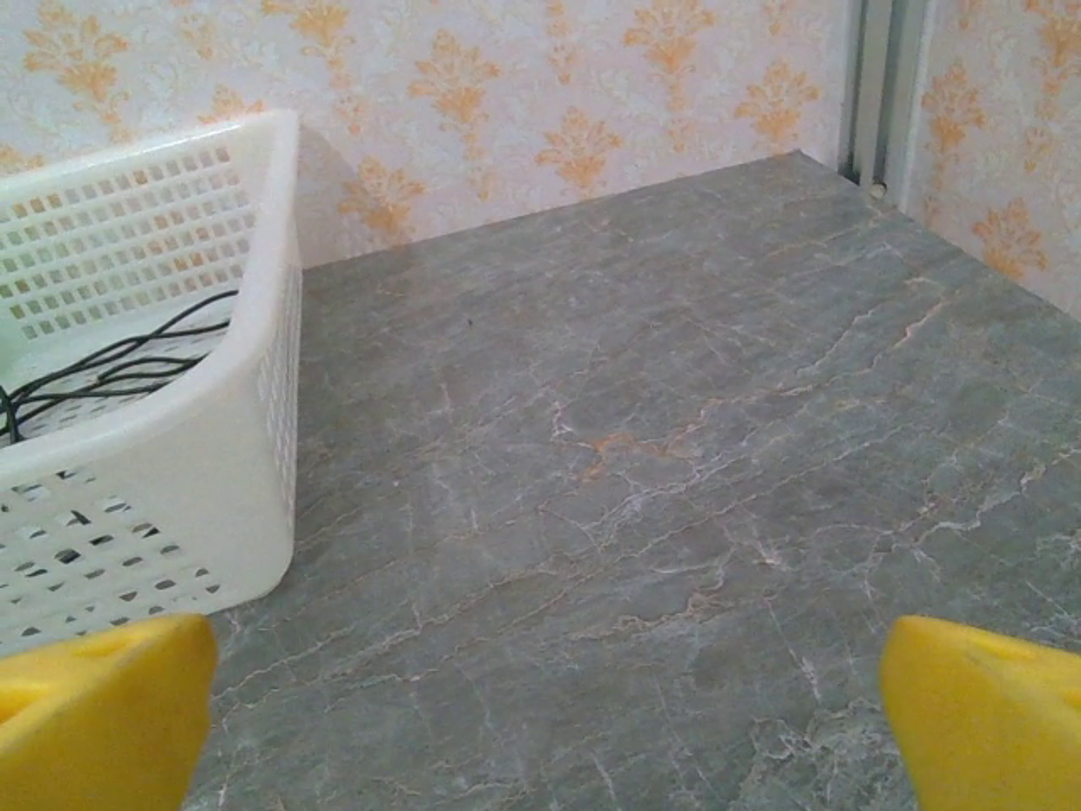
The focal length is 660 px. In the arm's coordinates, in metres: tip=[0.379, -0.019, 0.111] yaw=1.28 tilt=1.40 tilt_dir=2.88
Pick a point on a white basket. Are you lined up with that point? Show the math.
White basket: at (147, 506)
Going straight down, the gripper lands: below the picture
Offset right in the picture ≈ -0.113 m
Offset up in the picture ≈ 0.070 m
Picture right, in the arm's axes = (cos(yaw), sin(yaw)) = (cos(1.28), sin(1.28)) = (0.287, 0.958)
Picture up, in the arm's axes = (-sin(yaw), cos(yaw)) = (-0.958, 0.287)
Move = offset right × picture right + offset up × picture up = -0.113 × (0.287, 0.958) + 0.070 × (-0.958, 0.287) = (-0.099, -0.088) m
Goal = tip + move = (0.379, -0.019) + (-0.099, -0.088) = (0.280, -0.107) m
Length of the move = √((-0.099)² + (-0.088)²) = 0.132 m
Lined up (within 0.02 m)? 0.132 ≥ 0.02, so no
